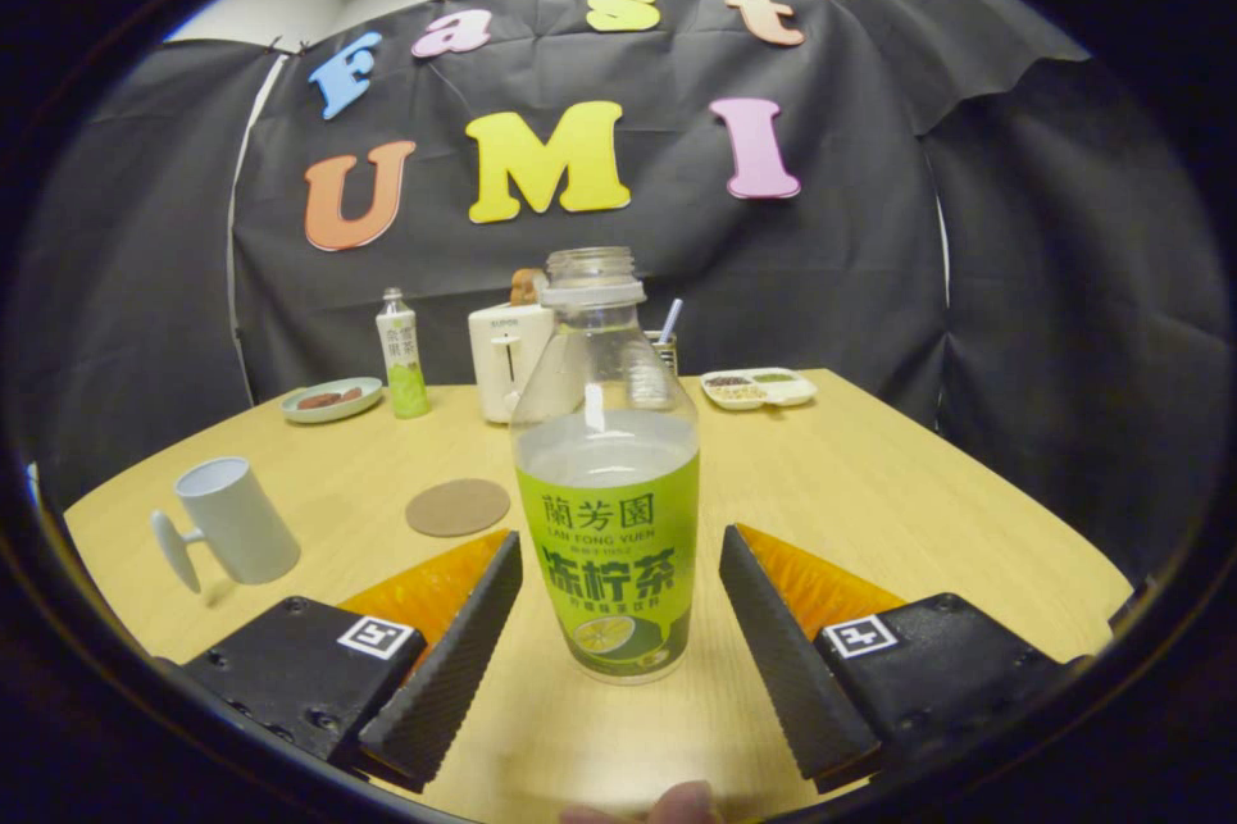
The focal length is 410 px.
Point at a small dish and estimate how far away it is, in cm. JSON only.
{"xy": [742, 390], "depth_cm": 57.5}
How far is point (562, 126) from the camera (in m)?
0.704
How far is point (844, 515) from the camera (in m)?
0.279
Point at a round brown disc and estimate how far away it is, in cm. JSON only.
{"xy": [456, 508], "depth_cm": 32.5}
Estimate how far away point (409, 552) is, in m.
0.256
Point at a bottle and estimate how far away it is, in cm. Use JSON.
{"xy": [605, 437], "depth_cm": 12.1}
